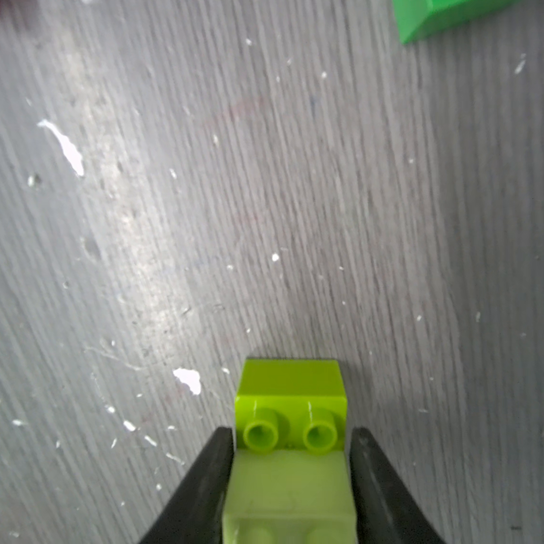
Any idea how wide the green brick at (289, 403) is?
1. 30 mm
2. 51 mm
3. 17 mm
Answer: 1
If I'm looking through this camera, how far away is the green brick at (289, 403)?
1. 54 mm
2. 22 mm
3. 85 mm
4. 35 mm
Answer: 3
